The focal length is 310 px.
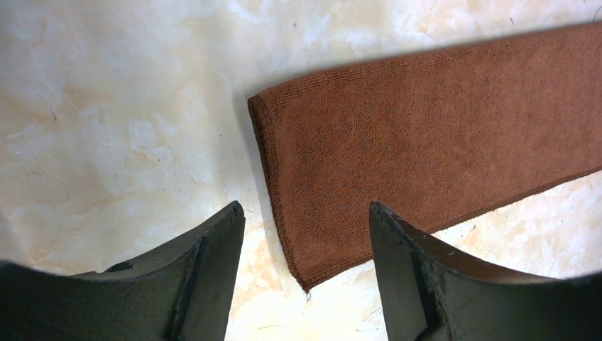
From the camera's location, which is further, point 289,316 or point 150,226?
point 289,316

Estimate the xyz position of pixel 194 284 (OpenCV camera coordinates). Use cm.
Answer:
(-3.0, 3.1, 8.2)

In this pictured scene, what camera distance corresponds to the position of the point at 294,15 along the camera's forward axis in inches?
7.16

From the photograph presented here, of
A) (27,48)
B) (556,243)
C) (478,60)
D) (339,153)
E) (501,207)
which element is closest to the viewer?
(27,48)

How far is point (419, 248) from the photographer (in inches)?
3.58

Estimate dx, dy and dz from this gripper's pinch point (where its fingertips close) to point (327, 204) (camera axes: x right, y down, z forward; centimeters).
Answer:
(1.5, 0.5, 6.7)

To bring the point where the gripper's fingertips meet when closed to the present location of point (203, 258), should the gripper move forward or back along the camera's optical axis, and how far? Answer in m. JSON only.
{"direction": "back", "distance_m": 0.060}

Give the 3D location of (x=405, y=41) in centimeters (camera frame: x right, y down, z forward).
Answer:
(6.8, -8.9, 21.0)

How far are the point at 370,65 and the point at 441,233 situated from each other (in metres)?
0.159

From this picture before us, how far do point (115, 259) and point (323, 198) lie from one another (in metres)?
0.133

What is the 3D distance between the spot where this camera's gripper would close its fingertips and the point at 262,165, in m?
0.057

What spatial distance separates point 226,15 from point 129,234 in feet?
0.451

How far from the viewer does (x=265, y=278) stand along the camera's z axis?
218mm

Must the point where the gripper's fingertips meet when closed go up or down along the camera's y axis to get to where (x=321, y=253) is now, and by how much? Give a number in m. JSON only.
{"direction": "down", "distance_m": 0.042}

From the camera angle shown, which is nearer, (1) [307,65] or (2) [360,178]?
(1) [307,65]

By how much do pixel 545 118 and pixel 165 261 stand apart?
32.4 centimetres

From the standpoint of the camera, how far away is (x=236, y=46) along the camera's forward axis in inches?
6.89

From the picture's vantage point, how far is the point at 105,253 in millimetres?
177

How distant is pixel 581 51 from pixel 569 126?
2.60 inches

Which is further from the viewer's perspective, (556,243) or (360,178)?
(556,243)

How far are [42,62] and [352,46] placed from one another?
0.169 m

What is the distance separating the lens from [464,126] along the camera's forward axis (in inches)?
9.47

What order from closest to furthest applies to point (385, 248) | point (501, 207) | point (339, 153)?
point (385, 248)
point (339, 153)
point (501, 207)

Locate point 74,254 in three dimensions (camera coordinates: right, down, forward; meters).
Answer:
(-0.131, 0.048, 0.171)

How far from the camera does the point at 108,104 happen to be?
0.526 ft

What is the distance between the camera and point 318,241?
22.1cm

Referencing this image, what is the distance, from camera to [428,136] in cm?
23.1
